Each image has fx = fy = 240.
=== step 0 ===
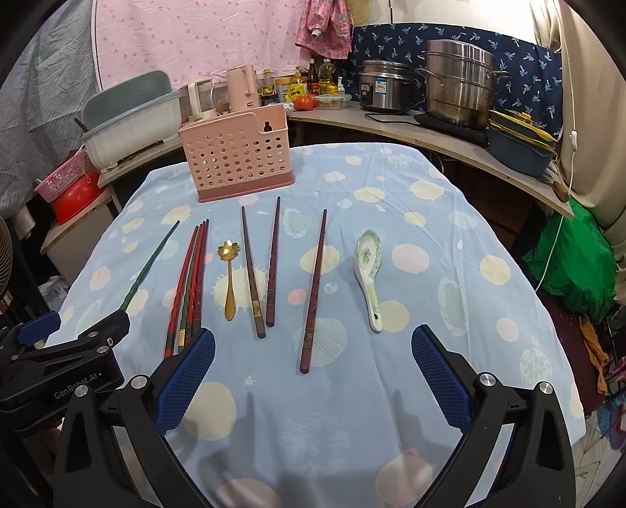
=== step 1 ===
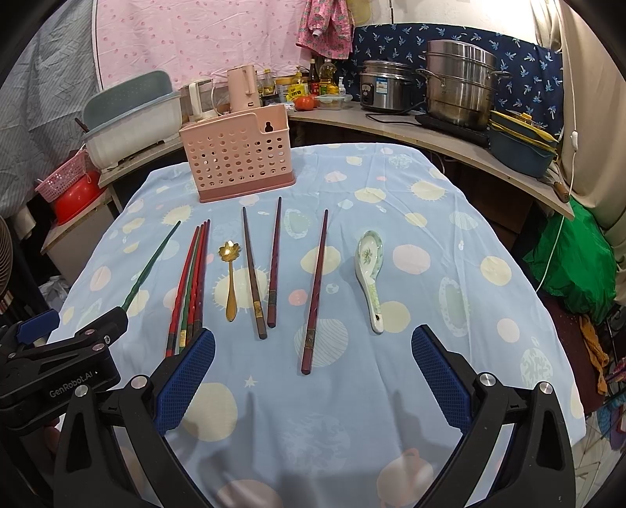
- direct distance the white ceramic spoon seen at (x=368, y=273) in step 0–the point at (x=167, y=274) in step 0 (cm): 25
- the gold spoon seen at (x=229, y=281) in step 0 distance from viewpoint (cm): 26
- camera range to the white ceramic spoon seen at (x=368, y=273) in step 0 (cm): 25
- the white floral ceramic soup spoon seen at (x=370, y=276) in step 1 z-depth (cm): 25
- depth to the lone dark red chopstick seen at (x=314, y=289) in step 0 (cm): 24
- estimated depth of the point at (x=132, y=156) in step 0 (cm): 64
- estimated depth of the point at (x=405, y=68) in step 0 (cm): 74
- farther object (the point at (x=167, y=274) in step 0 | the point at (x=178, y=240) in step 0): point at (x=178, y=240) in step 0
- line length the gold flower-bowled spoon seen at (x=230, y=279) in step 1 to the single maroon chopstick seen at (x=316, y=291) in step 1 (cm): 10
